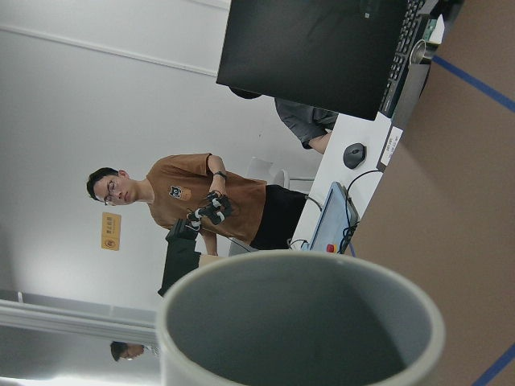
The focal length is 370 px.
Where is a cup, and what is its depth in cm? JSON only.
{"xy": [270, 318], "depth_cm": 15.3}
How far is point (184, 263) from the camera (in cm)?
165.9
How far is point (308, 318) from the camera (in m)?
0.152
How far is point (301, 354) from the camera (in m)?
0.154
